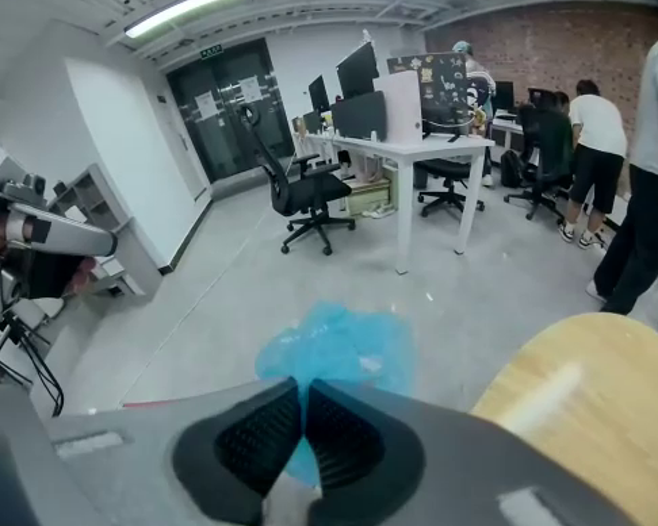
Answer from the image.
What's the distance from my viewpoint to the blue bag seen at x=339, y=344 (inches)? 4.2 in
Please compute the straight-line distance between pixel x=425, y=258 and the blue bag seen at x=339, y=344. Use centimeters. 145.2 cm
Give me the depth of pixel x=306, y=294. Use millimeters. 1305 mm
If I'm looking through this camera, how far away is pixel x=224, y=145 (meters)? 3.352 m
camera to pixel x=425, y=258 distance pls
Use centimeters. 139.2 cm
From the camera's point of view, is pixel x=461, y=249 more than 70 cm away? yep
